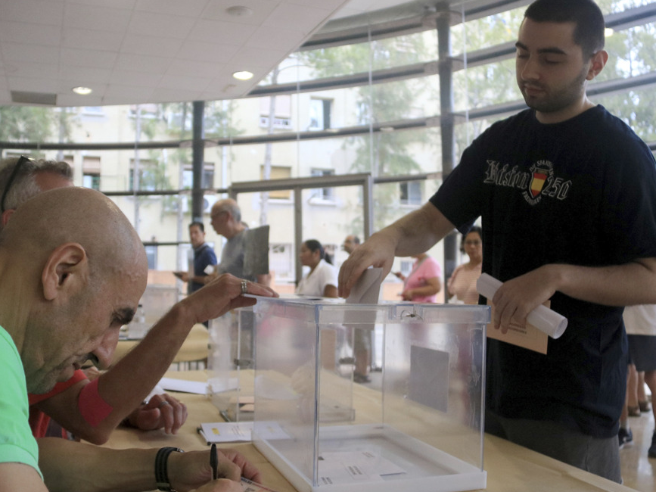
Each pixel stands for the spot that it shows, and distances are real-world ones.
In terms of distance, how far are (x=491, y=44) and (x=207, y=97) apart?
3477mm

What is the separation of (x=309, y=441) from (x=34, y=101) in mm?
7986

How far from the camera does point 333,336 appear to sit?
1188 mm

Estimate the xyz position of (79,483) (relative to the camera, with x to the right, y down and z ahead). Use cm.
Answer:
(-41, 39, 101)

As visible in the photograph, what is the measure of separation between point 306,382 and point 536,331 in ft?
1.39

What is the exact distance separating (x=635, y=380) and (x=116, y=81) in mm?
6093

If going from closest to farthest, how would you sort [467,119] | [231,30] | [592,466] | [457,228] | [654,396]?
[592,466], [457,228], [654,396], [231,30], [467,119]

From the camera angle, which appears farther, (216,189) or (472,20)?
(216,189)

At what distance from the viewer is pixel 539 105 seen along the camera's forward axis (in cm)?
136

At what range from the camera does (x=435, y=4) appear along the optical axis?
22.2 feet

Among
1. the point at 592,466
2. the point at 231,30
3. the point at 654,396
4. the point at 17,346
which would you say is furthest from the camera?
the point at 231,30

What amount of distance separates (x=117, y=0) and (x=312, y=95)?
3.23 metres

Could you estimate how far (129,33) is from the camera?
18.2 feet

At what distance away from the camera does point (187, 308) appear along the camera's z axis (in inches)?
53.6

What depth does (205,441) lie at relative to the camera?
1.37 m

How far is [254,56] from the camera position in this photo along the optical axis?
20.5 feet

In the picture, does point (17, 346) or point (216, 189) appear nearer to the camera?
point (17, 346)

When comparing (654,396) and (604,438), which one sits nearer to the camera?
(604,438)

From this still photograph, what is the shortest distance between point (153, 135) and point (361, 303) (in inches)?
323

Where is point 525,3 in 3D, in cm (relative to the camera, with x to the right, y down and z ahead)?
(199, -244, 623)

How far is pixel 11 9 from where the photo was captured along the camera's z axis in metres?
4.93

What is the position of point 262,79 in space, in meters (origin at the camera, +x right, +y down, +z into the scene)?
(-0.80, -2.03, 7.44)

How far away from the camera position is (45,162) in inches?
63.9
